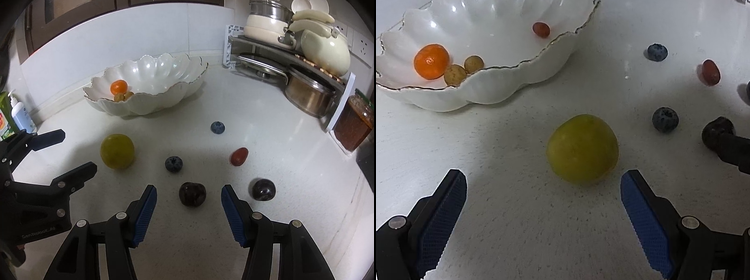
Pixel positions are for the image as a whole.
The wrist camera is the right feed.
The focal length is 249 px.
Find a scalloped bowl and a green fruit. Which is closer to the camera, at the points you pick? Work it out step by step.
Scalloped bowl: at (481, 92), depth ≈ 19.1 cm
Green fruit: at (581, 148), depth ≈ 15.0 cm
Comparison: 15.0 < 19.1
Closer: green fruit
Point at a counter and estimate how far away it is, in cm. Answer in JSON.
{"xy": [546, 257], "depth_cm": 14.2}
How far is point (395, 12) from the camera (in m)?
0.32
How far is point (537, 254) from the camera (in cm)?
14.5
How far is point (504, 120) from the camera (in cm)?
23.2
